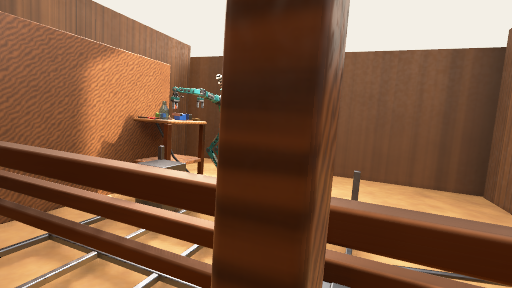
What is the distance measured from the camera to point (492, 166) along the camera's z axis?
3.379 m

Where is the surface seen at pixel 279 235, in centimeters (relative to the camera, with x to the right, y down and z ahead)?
(1.5, 5.7, 16.2)

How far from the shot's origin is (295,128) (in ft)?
0.505

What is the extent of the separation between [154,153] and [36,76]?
1399mm

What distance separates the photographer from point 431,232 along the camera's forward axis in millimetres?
442

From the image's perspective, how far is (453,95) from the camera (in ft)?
11.918

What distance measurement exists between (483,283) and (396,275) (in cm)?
147.4

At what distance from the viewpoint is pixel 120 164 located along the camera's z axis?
0.754 meters

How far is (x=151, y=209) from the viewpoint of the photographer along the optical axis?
0.852m

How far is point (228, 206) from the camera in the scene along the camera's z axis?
0.175m

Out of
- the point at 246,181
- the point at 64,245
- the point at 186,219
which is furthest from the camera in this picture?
the point at 64,245

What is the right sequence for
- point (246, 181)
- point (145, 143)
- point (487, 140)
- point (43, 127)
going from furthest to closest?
point (487, 140), point (145, 143), point (43, 127), point (246, 181)

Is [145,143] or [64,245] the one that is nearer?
[64,245]

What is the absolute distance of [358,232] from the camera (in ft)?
1.598

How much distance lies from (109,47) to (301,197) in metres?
2.853

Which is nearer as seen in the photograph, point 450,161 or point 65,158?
point 65,158

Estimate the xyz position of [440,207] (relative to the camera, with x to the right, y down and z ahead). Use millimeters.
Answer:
(2086, 718, 2948)

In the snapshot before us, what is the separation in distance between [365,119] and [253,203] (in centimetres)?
429.4

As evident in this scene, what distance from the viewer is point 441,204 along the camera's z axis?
3.071 m

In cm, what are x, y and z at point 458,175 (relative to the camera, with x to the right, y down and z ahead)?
(284.9, 44.3, 367.0)

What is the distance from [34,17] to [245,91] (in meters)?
3.709

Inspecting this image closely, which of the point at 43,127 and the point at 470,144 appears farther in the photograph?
the point at 470,144

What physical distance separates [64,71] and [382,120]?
3.967m
